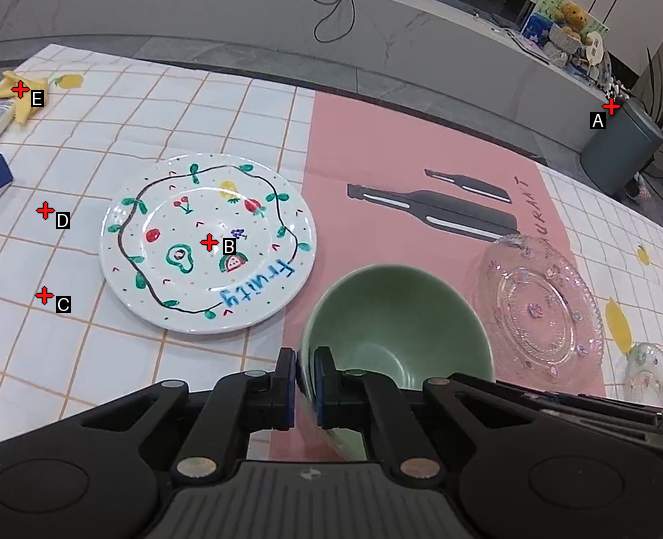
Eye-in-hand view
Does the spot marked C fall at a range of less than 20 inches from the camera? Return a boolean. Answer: True
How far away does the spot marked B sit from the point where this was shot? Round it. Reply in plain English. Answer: From the viewpoint of this photo, the spot marked B is 9 inches away.
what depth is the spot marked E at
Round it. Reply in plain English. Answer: The estimated depth of the spot marked E from the camera is 10 inches.
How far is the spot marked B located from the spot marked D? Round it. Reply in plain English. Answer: The actual distance between the spot marked B and the spot marked D is close to 5 inches.
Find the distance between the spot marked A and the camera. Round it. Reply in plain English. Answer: The spot marked A is at a depth of 46 inches.
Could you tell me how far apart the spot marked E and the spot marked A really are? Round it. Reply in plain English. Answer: Between the spot marked E and the spot marked A, the distance is 71 inches.
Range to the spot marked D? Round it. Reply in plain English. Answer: The distance from the camera to the spot marked D is 9 inches.
